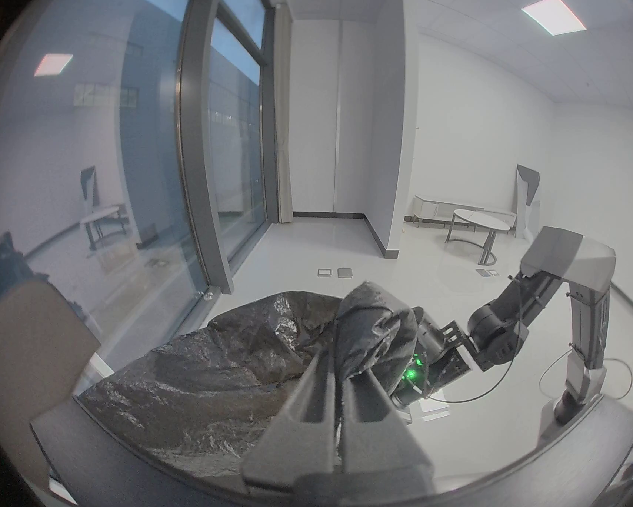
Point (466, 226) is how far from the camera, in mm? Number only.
2596
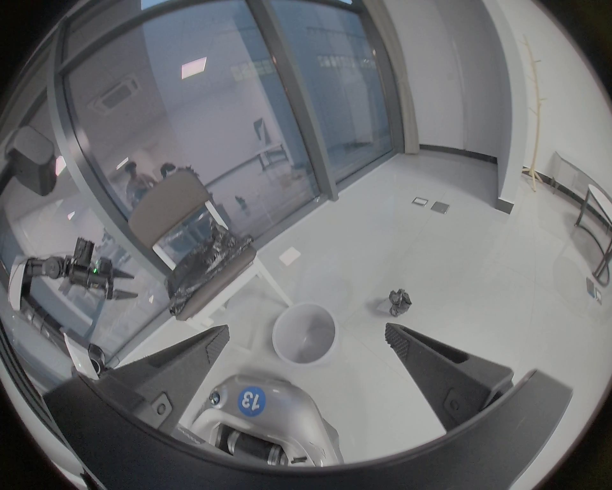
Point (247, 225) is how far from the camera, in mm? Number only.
1292
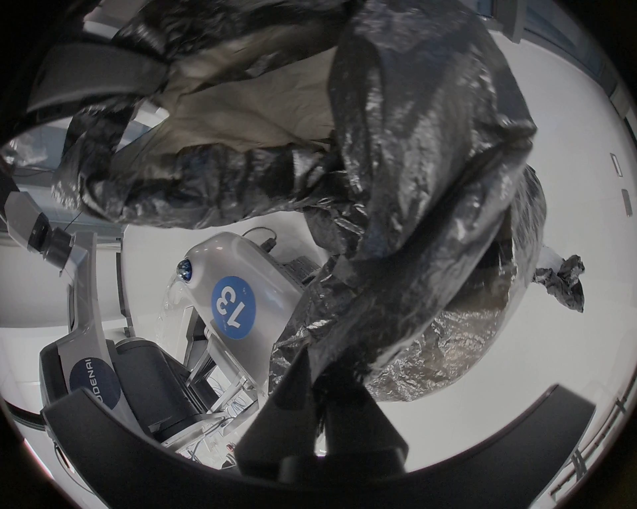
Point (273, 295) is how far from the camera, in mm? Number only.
234
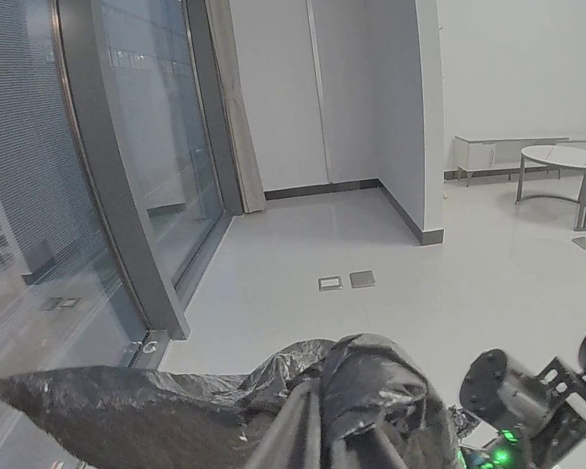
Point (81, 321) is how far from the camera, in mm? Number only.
939
